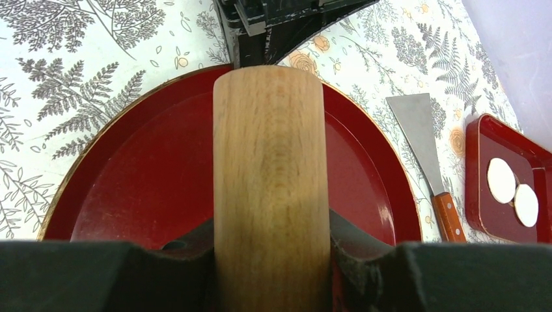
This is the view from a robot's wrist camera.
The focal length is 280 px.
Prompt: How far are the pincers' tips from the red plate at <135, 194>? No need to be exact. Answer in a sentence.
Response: The straight-line distance between the gripper tips and the red plate at <135, 194> is 10 cm.

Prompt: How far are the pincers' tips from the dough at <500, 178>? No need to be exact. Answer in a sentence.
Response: The straight-line distance between the gripper tips and the dough at <500, 178> is 41 cm.

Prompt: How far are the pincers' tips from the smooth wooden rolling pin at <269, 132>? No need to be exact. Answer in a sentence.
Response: The straight-line distance between the gripper tips and the smooth wooden rolling pin at <269, 132> is 8 cm.

